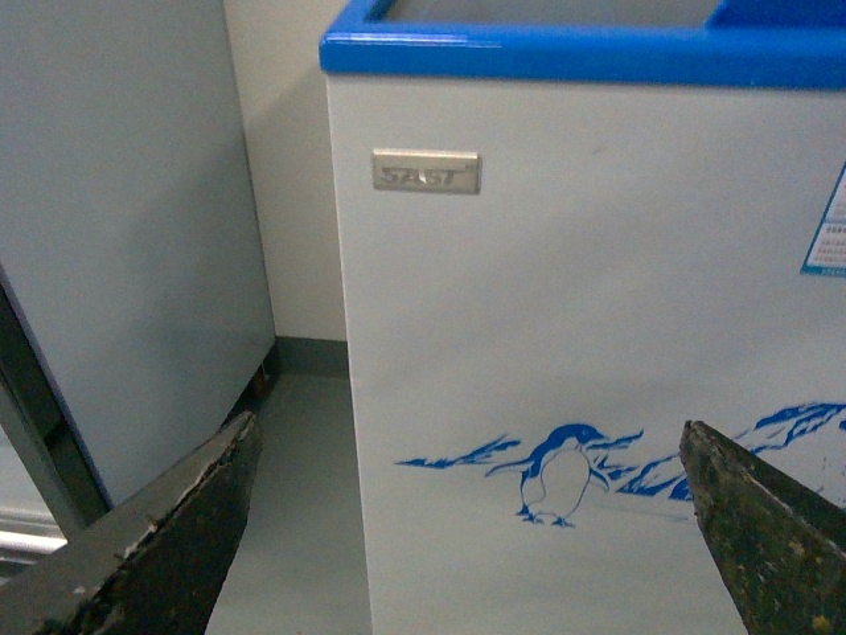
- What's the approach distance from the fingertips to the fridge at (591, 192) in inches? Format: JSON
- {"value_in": 9.8}
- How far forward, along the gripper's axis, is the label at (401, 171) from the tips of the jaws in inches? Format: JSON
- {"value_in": 10.7}
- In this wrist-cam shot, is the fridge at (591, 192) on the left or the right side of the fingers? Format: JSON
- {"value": "right"}
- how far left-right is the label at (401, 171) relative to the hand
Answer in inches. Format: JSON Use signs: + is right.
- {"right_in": -0.9}
